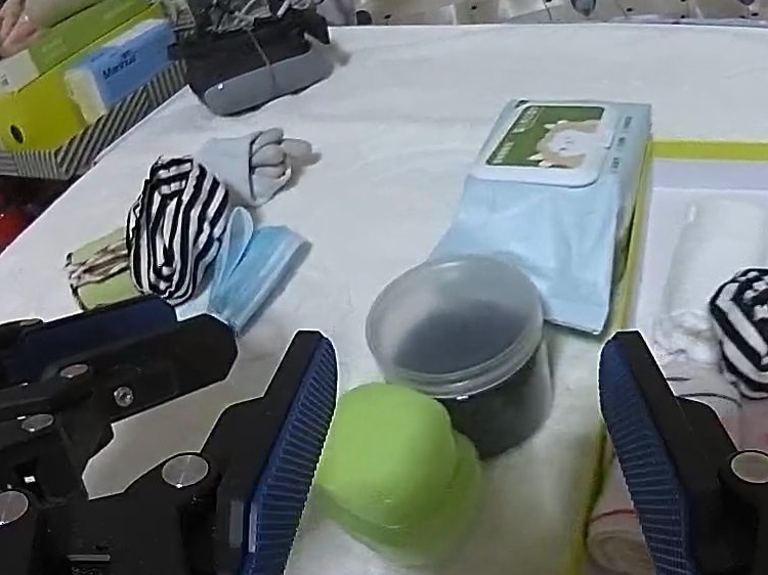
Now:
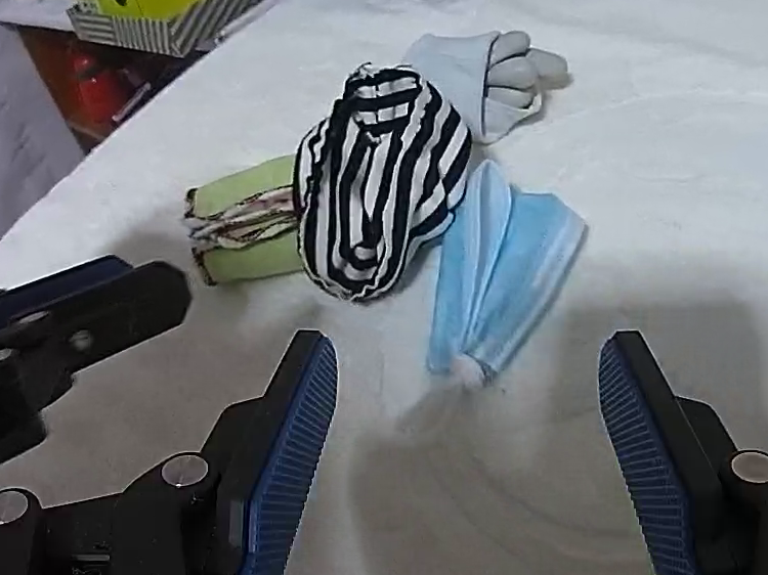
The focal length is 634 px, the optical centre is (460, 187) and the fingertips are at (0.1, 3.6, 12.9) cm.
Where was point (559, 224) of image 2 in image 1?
[281, 241]
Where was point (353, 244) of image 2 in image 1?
[159, 265]
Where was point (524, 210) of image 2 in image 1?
[261, 235]
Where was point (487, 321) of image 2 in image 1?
[226, 304]
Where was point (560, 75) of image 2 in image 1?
[306, 154]
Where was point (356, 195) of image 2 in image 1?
[159, 236]
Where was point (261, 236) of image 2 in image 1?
[110, 272]
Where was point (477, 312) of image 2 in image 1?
[222, 300]
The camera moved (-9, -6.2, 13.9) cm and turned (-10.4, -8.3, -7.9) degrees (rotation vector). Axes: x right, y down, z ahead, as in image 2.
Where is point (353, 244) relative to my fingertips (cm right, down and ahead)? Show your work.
Same point in image 1: (159, 265)
Lens distortion: noticeable, but triangulation still works here
With the camera's turn undone = (159, 265) rotated by (10.4, 8.3, 7.9) degrees = (265, 115)
Parallax in y = 115 − 244 = -129 px
Pixels from centre = 115 − 187 = -72 px
Depth = (focal length × move down − pixels from centre × move ahead) ÷ parallax = (634 × (-6.2) − (-72) × 13.9) ÷ (-129) = (-3930.8 − (-1000.8)) ÷ (-129) = -2930 ÷ (-129) = 22.7 cm
Right of the camera = (x − centre x) × depth ÷ focal length = (353 − 460) × 22.7 ÷ 634 = -3.8 cm
Down from the camera = (y − centre y) × depth ÷ focal length = (244 − 187) × 22.7 ÷ 634 = 2.0 cm
From the fingertips = (right, down, depth) − fingertips = (-3.8, 2.0, 22.7) − (0.1, 3.6, 12.9) = (-3.9, -1.6, 9.8) cm
If I closed now, would that point be between the fingertips? no
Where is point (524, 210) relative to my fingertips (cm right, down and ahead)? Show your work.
Same point in image 1: (261, 235)
Lens distortion: too large to triangulate
Depth by eye ≈ 24.6 cm
Right of the camera = (x − centre x) × depth ÷ focal length = (524 − 460) × 24.6 ÷ 634 = 2.5 cm
Down from the camera = (y − centre y) × depth ÷ focal length = (210 − 187) × 24.6 ÷ 634 = 0.9 cm
From the fingertips = (right, down, depth) − fingertips = (2.5, 0.9, 24.6) − (0.1, 3.6, 12.9) = (2.4, -2.7, 11.7) cm
If I closed now, would that point be between the fingertips? no
